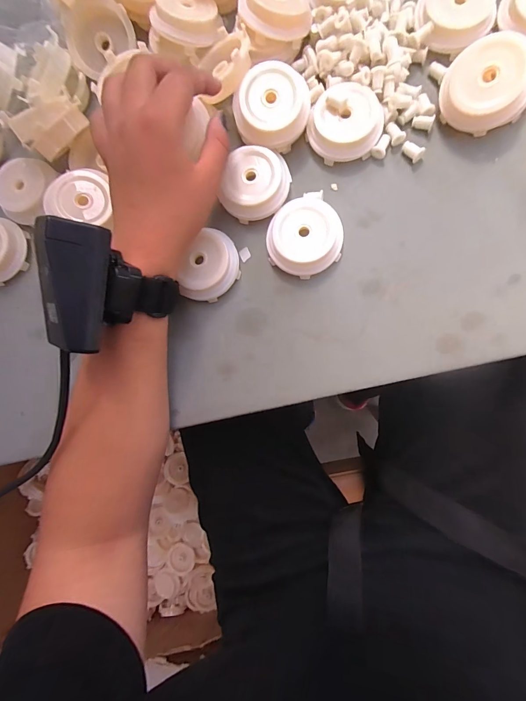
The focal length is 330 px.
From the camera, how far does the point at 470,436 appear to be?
1.039 feet

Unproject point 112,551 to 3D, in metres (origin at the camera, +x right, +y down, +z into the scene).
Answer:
(-0.106, 0.141, 0.231)

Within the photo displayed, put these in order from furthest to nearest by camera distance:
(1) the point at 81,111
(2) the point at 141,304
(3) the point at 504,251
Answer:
(1) the point at 81,111 > (3) the point at 504,251 > (2) the point at 141,304

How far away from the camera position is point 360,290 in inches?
10.11

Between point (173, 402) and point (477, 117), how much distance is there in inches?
12.38

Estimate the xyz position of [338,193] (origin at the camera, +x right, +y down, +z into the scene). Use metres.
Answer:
(0.061, -0.127, 0.266)

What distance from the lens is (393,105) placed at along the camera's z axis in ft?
0.833

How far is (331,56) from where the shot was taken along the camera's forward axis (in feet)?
0.818

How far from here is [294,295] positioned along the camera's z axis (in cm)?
26.4

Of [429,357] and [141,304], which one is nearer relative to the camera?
[141,304]

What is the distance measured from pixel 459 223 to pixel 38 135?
13.33 inches

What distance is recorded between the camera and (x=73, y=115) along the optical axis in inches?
10.59

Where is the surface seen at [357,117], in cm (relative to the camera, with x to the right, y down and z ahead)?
(7.2, -17.8, 25.0)

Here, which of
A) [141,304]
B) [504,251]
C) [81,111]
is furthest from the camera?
[81,111]

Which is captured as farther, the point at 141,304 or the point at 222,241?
the point at 222,241

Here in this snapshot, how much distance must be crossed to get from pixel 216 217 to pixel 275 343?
0.119 meters

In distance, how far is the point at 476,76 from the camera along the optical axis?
229 millimetres

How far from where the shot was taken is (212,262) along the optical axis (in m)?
0.258

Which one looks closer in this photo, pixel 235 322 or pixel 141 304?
pixel 141 304

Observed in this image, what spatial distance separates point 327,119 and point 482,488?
34.8 cm

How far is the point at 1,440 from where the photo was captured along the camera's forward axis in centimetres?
40.5

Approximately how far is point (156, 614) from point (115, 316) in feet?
2.645

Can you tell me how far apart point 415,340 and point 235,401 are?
0.484 ft
